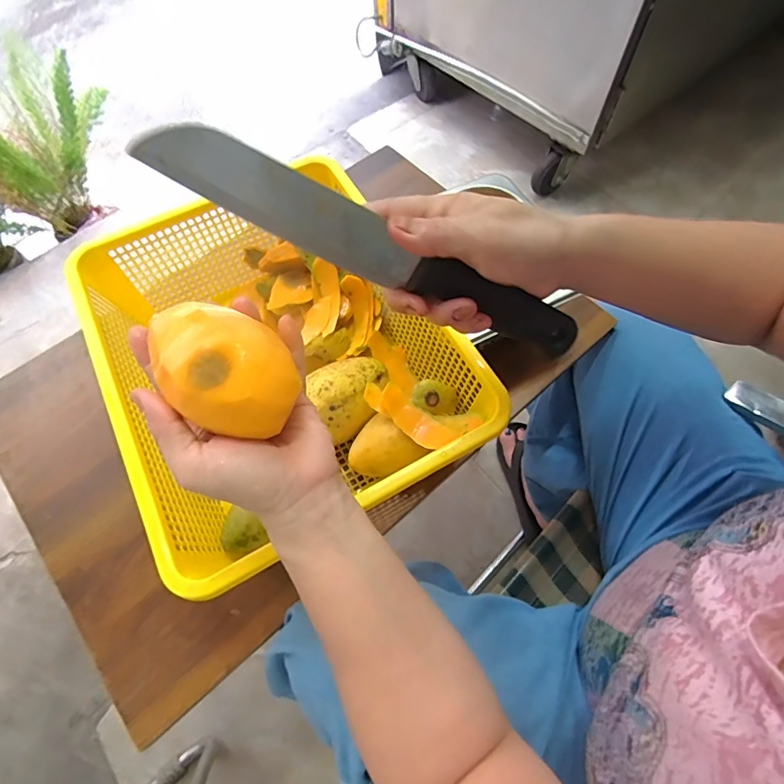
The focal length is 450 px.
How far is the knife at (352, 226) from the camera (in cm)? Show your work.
Edge pixels: (150, 132), (568, 351)
True size parallel to the image plane ≈ 27.5 cm
Size in the image = √((568 − 150)² + (351 − 132)²) = 472 px
Distance = focal length × true size / size in the image = 450 × 27.5 / 472 = 26.2 cm
